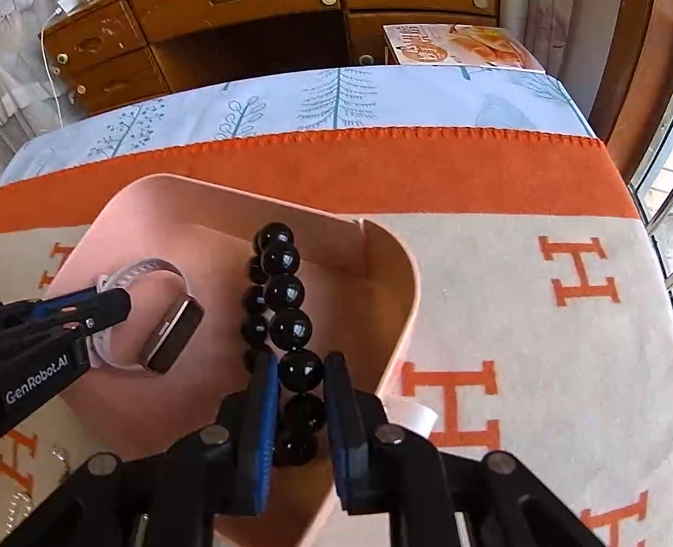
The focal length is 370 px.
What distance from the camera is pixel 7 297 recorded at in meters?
0.214

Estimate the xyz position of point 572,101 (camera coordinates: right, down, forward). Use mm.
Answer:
(216, -150, 253)

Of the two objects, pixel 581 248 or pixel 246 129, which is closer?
pixel 581 248

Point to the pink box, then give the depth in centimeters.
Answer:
(394, 274), 15.8 centimeters

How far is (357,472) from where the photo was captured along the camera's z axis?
72 millimetres

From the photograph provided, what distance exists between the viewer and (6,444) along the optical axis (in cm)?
15.2

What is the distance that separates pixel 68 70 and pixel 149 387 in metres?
1.073

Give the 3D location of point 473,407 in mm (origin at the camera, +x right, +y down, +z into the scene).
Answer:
(63, 60, 150)

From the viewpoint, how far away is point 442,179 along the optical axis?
0.711ft

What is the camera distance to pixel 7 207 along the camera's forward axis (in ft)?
0.917

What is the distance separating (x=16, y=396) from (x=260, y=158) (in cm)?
21.3

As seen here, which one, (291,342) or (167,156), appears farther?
(167,156)

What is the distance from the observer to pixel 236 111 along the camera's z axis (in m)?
0.286

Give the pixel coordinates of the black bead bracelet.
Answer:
(286, 292)

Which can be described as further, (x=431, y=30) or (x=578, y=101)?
(x=578, y=101)

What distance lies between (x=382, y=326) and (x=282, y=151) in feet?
0.486

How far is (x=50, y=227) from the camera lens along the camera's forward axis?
24.6 centimetres

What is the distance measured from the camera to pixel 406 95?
0.879 feet

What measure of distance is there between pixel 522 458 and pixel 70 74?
4.011 feet
